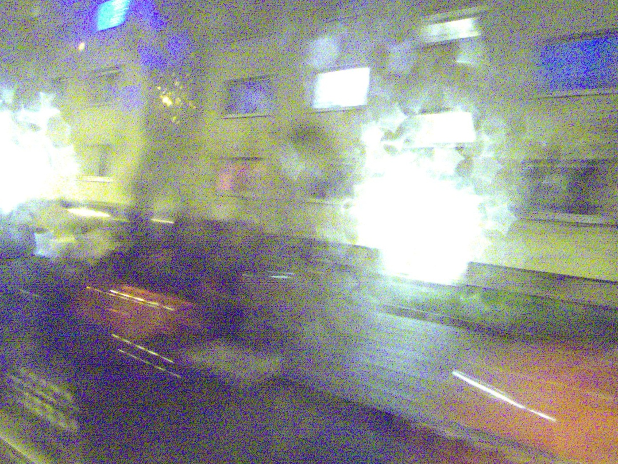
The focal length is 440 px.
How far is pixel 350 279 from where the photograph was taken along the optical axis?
11299mm

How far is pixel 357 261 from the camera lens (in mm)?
12977

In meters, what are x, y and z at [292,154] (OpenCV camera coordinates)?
(-0.54, -2.47, 14.43)

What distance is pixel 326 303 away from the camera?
7770mm

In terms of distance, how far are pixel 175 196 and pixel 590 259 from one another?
13.3 m

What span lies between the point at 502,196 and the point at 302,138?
6.46 meters

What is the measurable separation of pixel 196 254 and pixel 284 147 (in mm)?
11534

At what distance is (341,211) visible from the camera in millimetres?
13255

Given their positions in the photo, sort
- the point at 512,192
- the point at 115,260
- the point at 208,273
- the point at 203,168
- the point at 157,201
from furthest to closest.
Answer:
the point at 203,168 > the point at 157,201 > the point at 512,192 > the point at 208,273 > the point at 115,260

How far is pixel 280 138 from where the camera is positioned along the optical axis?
14792 millimetres

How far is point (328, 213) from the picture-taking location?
13540 mm

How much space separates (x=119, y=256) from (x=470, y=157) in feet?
33.6

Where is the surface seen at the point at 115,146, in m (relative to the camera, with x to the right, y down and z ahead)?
(-7.09, -3.01, 16.22)

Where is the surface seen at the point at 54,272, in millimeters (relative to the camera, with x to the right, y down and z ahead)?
(-1594, 243, 2757)

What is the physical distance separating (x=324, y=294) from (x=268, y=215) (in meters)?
6.68

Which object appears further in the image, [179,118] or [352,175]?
[179,118]

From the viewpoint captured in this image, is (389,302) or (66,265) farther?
(389,302)

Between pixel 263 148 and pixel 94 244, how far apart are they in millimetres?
12798

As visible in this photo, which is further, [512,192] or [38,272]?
[512,192]

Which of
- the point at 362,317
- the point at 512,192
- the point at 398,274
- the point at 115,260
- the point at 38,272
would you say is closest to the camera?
the point at 115,260

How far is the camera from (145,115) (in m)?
15.2

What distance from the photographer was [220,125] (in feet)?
54.2

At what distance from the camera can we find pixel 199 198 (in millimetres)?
17109
